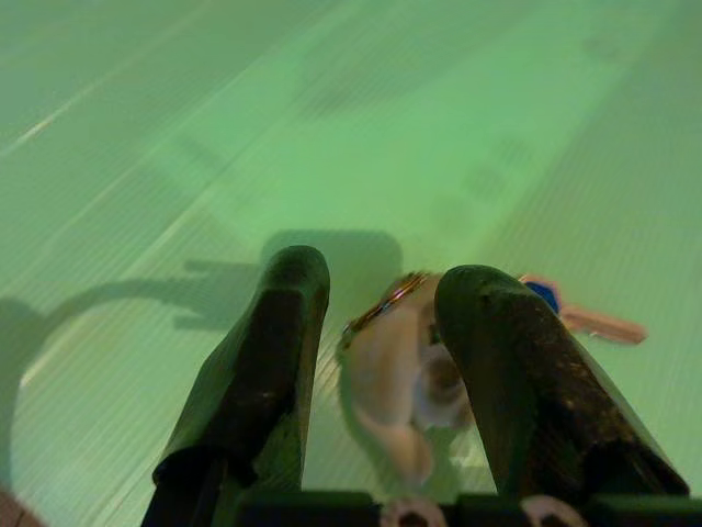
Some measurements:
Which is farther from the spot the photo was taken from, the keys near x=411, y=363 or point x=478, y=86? point x=478, y=86
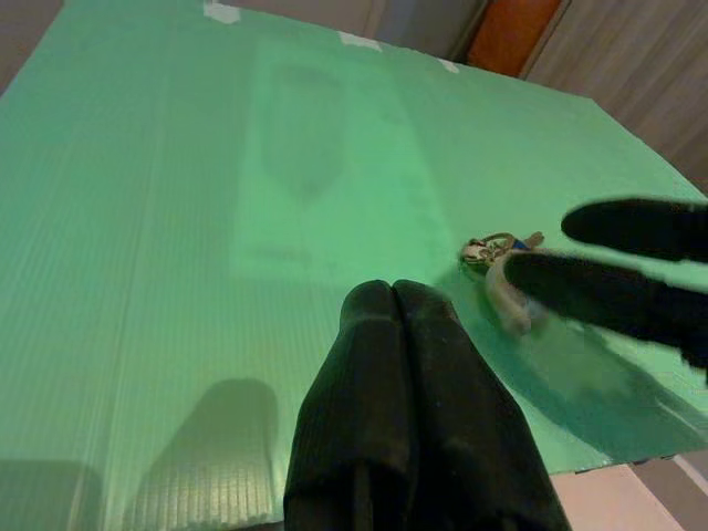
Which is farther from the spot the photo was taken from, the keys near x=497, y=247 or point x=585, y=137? point x=585, y=137
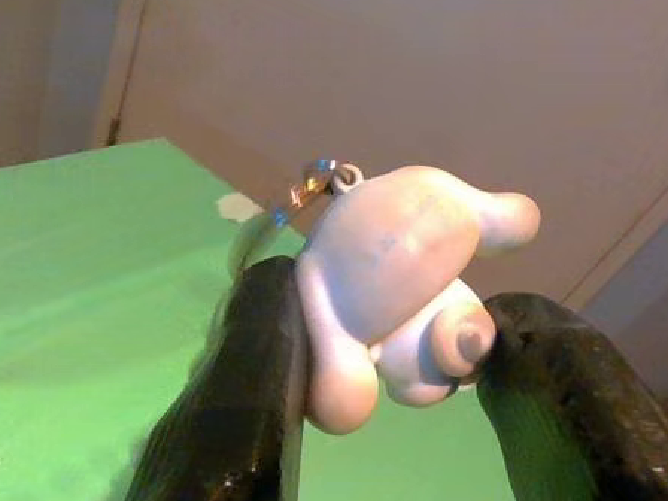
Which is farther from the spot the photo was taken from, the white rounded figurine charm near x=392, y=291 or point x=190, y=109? point x=190, y=109
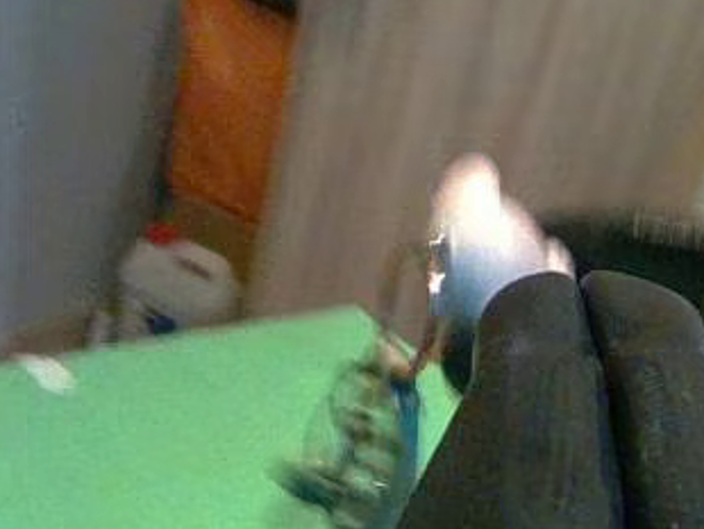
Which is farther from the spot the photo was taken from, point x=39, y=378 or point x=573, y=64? point x=573, y=64
